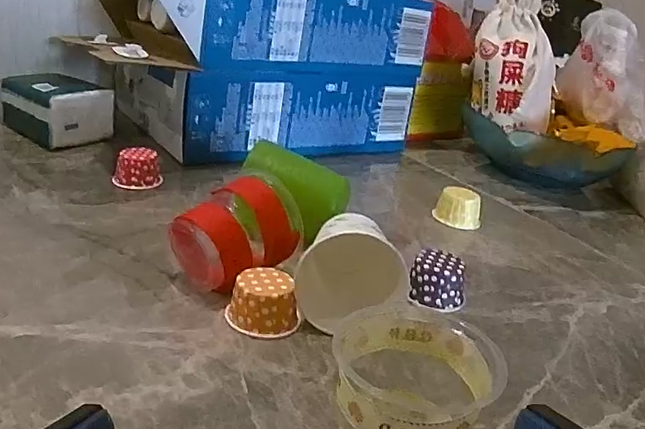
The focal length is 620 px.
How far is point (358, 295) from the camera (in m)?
0.391
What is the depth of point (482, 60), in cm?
73.1
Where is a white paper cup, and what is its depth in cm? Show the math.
Location: (351, 269)
Endpoints: (296, 295), (391, 243)
Span in the image = √((391 − 296)² + (295 − 243)²) = 108 px
Actual span ≈ 6.8 cm
Depth = focal length × actual span / span in the image = 620 × 6.8 / 108 = 39.0 cm
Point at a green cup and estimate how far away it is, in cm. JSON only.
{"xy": [319, 191], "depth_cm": 49.0}
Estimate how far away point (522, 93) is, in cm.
70.0
